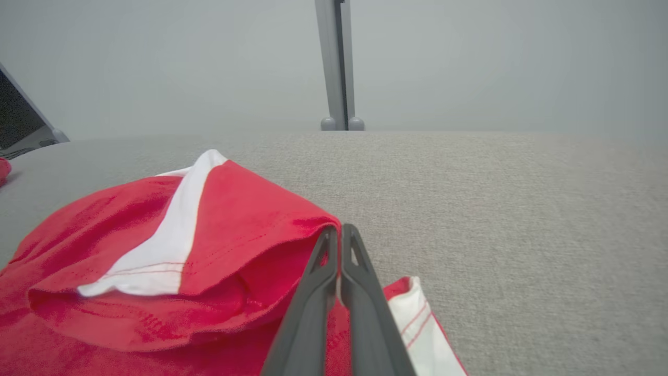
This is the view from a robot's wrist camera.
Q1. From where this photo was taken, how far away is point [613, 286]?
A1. 147 millimeters

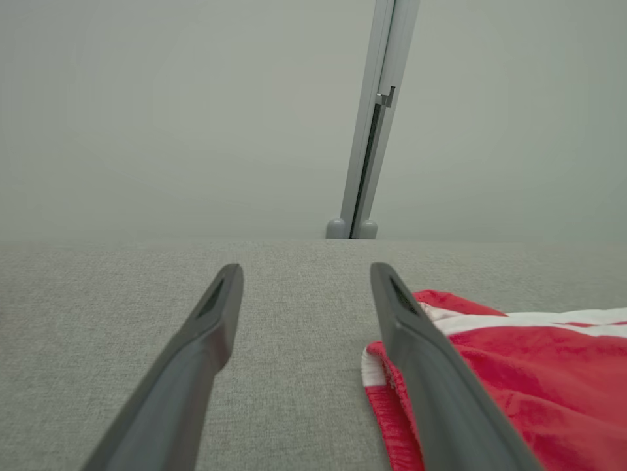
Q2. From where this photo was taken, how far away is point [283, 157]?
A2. 617 millimeters

